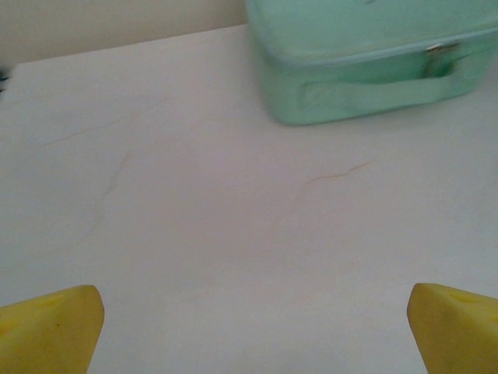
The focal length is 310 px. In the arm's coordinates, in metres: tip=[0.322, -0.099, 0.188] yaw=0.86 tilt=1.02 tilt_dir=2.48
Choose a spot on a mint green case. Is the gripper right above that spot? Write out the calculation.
Mint green case: at (336, 58)
Going straight down, the gripper lands at: (272, 350)
Error right in the picture ≈ 0.069 m
Error up in the picture ≈ 0.218 m
Picture right, in the arm's axes = (cos(yaw), sin(yaw)) = (cos(0.86), sin(0.86)) = (0.652, 0.758)
Picture up, in the arm's axes = (-sin(yaw), cos(yaw)) = (-0.758, 0.652)
Move = error right * picture right + error up * picture up = 0.069 * (0.652, 0.758) + 0.218 * (-0.758, 0.652) = (-0.120, 0.194) m
New position = tip + move = (0.322, -0.099) + (-0.120, 0.194) = (0.202, 0.095) m
Length of the move = sqrt((-0.120)^2 + 0.194^2) = 0.228 m
Lined up (within 0.02 m)? 0.228 >= 0.02, so no
